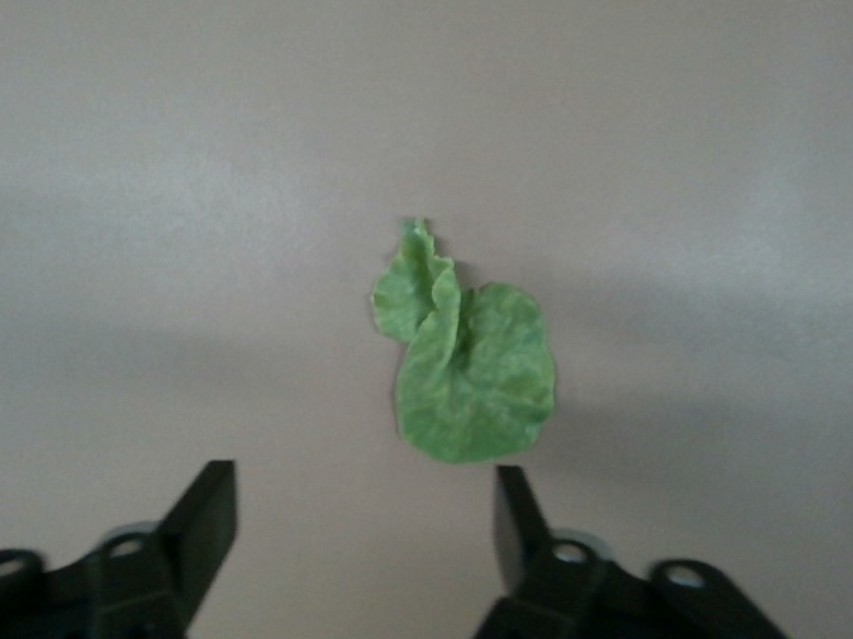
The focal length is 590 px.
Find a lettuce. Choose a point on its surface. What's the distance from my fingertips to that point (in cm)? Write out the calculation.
Where the fingertips would meet: at (365, 504), depth ≈ 16.4 cm
Lettuce: at (476, 376), depth ≈ 33.3 cm
Forward = object depth - fingertip depth = 33.3 - 16.4 = 16.9 cm
Right of the fingertips ≈ 5.3 cm
Down from the fingertips ≈ -1.0 cm
Total distance = √(forward² + right² + down²) = √(16.9² + 5.3² + (-1.0)²) = 17.7 cm
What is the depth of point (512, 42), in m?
0.326
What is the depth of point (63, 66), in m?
0.336
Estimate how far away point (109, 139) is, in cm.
33.7
